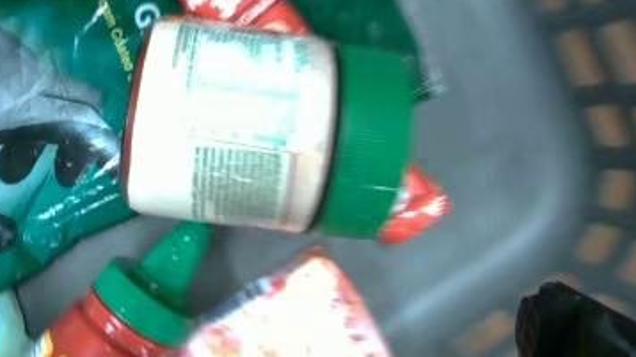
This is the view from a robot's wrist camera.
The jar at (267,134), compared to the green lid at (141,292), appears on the right side in the image.
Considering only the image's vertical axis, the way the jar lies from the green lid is up.
